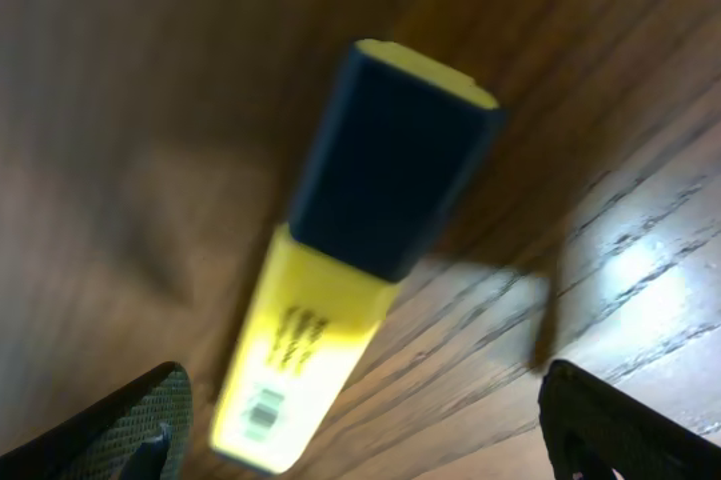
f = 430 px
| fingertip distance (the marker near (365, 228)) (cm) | 4 |
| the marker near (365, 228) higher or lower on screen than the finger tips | higher |
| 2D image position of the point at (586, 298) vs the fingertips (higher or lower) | higher |
